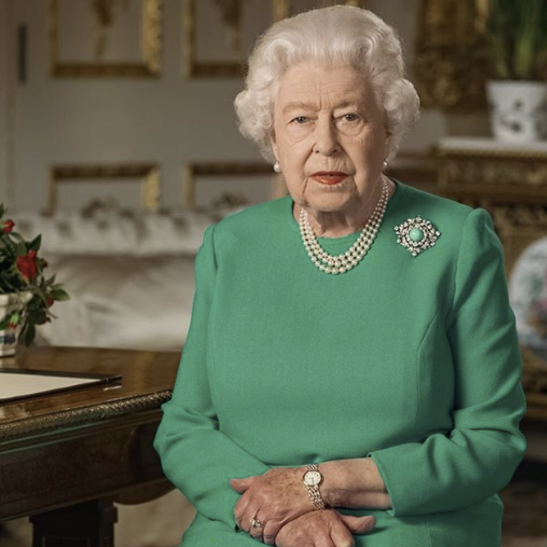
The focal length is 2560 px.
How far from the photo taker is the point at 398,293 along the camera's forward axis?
13.3 feet

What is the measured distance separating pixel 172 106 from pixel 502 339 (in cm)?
625

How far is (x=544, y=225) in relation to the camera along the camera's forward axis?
29.6ft

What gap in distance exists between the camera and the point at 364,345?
4.00 metres

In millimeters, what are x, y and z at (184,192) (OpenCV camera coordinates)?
(-356, -323, 10283)

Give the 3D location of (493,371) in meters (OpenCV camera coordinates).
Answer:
(0.34, 0.15, 3.99)

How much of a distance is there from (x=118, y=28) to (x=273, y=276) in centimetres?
575

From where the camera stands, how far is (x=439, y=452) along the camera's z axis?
394 cm

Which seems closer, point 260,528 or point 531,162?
point 260,528

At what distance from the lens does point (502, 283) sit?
4066 millimetres

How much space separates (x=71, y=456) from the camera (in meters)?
4.04

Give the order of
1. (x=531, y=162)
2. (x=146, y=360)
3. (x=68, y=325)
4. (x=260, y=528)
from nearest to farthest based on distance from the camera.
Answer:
(x=260, y=528)
(x=146, y=360)
(x=68, y=325)
(x=531, y=162)

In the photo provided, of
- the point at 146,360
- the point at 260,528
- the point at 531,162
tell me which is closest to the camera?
the point at 260,528

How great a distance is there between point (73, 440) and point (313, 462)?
1.24ft

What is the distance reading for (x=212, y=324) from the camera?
421 cm

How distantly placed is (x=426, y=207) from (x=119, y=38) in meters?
5.76

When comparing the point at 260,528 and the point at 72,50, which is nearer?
the point at 260,528

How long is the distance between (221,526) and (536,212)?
5.12 meters

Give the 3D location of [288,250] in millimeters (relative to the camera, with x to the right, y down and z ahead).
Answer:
(25, -37, 4242)

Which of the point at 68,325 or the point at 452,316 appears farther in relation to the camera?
the point at 68,325

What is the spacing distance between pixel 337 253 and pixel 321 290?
0.23ft

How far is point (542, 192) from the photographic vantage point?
8995 millimetres

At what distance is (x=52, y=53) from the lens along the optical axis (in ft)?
31.1
